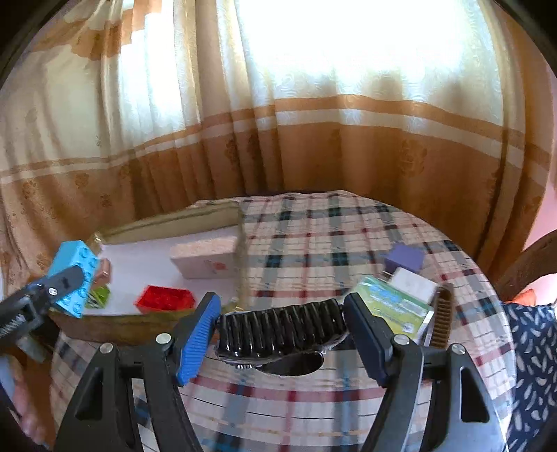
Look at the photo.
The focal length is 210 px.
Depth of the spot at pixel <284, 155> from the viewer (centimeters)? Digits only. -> 50.1
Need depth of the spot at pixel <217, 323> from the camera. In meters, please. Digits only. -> 0.101
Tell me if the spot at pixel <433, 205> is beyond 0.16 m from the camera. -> yes
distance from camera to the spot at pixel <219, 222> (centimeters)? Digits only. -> 32.4
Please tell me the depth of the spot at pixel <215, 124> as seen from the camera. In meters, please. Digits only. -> 0.527
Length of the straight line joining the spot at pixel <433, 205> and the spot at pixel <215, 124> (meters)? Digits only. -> 0.602
